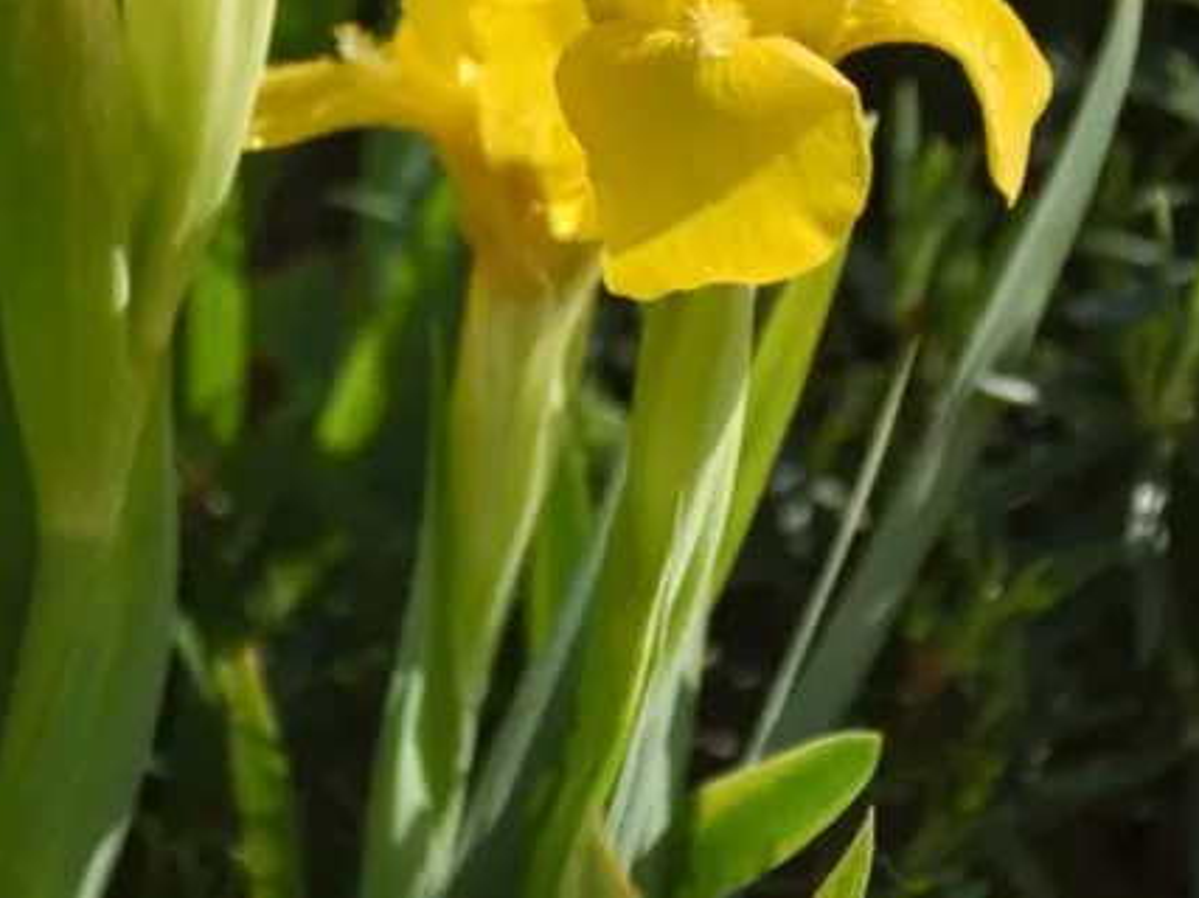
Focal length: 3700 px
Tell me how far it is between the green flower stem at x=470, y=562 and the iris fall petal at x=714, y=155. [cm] 7.2 centimetres.
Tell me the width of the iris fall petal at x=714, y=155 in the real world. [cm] 2.8 centimetres.
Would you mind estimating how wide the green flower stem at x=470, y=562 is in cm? 1.0 centimetres.
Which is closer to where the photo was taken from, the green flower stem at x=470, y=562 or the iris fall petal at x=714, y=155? The iris fall petal.
